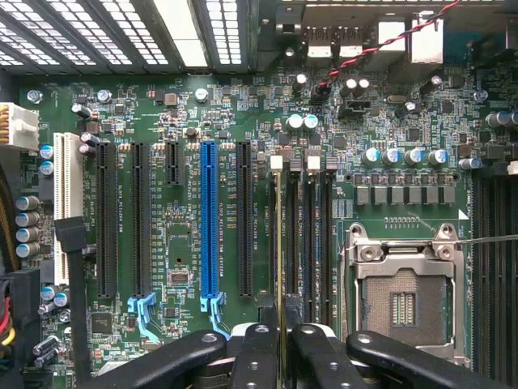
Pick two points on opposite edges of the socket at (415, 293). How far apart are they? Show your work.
Real span ≈ 7.6 cm
Endpoints: (341, 293), (464, 293)
Span in the image = 464 − 341 = 123 px
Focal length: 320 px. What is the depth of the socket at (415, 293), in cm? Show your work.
Distance = focal length × real span / span in the image = 320 × 7.6 / 123 = 19.8 cm
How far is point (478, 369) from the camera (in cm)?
19.2
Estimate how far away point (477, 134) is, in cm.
19.5
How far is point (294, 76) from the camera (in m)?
0.193
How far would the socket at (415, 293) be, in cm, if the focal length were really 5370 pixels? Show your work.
Distance = focal length × real span / span in the image = 5370 × 7.6 / 123 = 331.8 cm
